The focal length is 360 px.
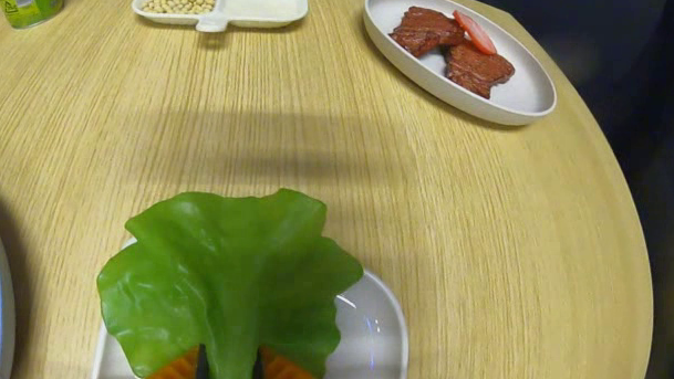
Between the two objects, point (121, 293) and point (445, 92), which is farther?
point (445, 92)

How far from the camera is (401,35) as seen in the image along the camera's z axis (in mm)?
282

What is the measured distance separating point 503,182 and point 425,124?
0.247ft

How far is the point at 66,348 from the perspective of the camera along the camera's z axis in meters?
0.121

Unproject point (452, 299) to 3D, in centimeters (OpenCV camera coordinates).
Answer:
(6.9, 6.9, 19.3)

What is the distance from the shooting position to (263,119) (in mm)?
226

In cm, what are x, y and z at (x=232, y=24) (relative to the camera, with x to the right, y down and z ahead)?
(-7.8, -16.3, 27.2)

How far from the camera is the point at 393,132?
247 mm

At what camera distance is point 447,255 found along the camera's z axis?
20.8 cm

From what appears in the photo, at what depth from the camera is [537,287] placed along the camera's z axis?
8.44 inches

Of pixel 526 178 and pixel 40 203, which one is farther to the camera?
pixel 526 178

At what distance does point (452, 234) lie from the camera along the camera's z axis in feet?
0.708

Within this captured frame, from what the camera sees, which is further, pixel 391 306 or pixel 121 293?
pixel 391 306

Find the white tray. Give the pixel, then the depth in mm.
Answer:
[380, 336], 162 mm

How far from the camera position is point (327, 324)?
0.149 m

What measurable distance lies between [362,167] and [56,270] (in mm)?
188

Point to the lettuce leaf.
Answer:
(225,270)

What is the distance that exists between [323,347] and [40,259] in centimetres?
15.4

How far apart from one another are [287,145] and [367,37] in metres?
0.166
